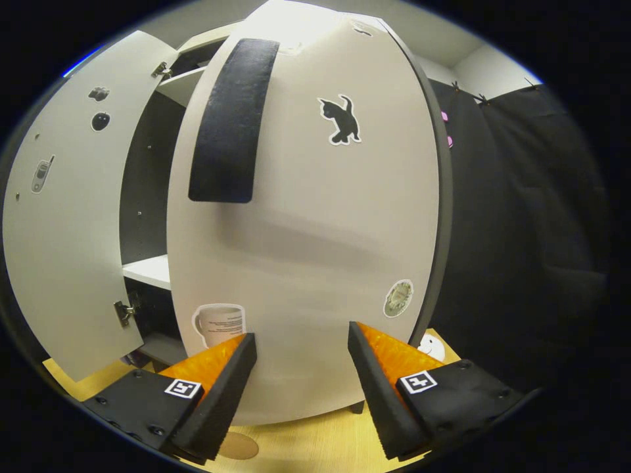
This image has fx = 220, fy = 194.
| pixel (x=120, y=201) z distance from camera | 25.3 cm. |
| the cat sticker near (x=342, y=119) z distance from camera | 15.7 cm. |
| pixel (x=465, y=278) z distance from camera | 66.8 cm. |
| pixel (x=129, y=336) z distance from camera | 24.2 cm. |
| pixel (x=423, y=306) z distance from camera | 21.8 cm. |
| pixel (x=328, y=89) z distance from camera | 14.9 cm. |
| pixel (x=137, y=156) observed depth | 27.4 cm. |
